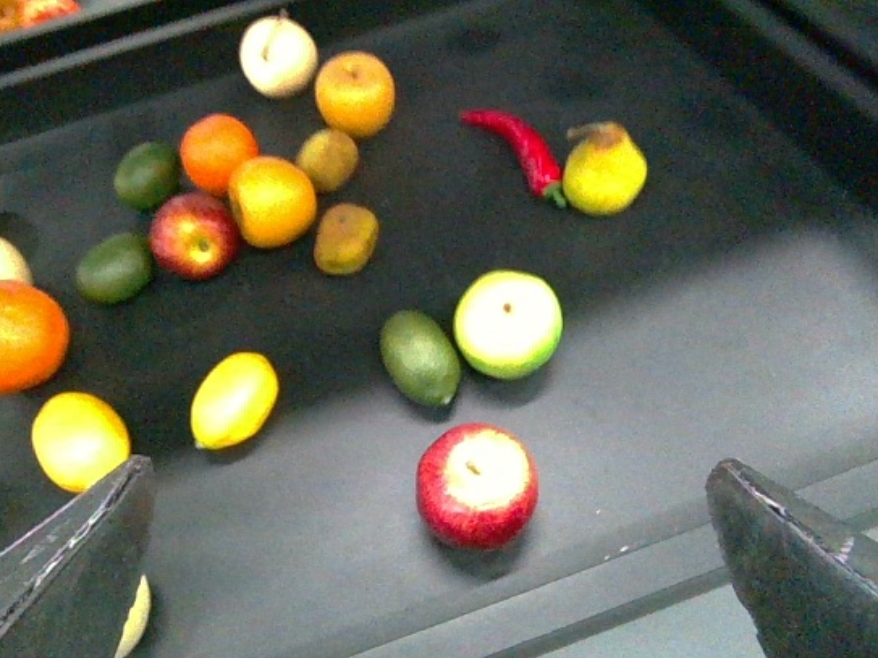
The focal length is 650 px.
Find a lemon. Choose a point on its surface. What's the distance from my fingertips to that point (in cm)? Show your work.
Where the fingertips would meet: at (424, 482), depth ≈ 10.0 cm
Lemon: at (235, 400), depth ≈ 50.4 cm
Ahead = object depth - fingertip depth = 50.4 - 10.0 = 40.4 cm
Right of the fingertips ≈ -11.6 cm
Down from the fingertips ≈ 2.6 cm
Total distance = √(ahead² + right² + down²) = √(40.4² + (-11.6)² + 2.6²) = 42.1 cm
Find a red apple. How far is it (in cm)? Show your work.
Location: (477, 485)
Edge pixels: (476, 424), (476, 548)
Size in the image = 548 - 424 = 124 px
Real size ≈ 8.2 cm
Distance from the camera = focal length × real size / size in the image = 650 × 8.2 / 124 = 43.0 cm
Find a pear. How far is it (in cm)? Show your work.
Location: (603, 170)
Edge pixels: (604, 122), (604, 215)
Size in the image = 215 - 122 = 93 px
Real size ≈ 8.8 cm
Distance from the camera = focal length × real size / size in the image = 650 × 8.8 / 93 = 61.5 cm
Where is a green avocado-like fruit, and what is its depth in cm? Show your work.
Location: (419, 356)
Edge pixels: (390, 315), (450, 404)
Size in the image = √((450 - 390)² + (404 - 315)²) = 107 px
Real size ≈ 8.7 cm
Distance from the camera = focal length × real size / size in the image = 650 × 8.7 / 107 = 52.9 cm
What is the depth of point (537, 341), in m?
0.492
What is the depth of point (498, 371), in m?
0.501
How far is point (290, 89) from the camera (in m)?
0.759
